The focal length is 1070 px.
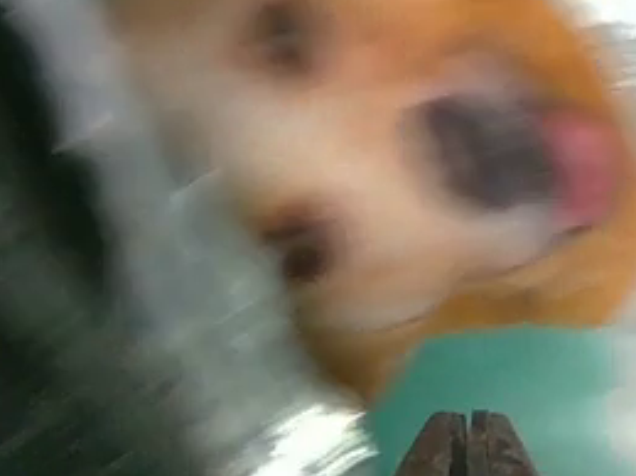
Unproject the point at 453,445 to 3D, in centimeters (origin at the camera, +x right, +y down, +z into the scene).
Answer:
(1.6, 2.5, 12.6)

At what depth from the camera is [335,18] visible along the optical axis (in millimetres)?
179

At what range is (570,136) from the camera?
0.192 metres

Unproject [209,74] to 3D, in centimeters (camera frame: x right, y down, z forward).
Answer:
(-1.6, -2.5, 16.8)

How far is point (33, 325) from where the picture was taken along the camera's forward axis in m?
0.122

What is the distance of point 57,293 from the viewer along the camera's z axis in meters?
0.122

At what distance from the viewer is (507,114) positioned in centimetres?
18.7

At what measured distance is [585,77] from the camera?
19.9 centimetres

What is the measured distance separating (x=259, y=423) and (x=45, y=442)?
35 millimetres

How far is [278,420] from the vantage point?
0.158 meters

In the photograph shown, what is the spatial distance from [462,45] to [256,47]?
38 mm

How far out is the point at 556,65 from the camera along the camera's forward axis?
195 millimetres

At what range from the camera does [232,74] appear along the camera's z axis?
0.555ft

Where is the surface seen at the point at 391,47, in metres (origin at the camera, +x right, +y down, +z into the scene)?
(0.013, -0.032, 0.181)

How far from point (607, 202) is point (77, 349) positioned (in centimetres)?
10.7

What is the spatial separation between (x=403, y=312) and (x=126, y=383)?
58 millimetres

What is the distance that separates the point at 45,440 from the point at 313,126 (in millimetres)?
68
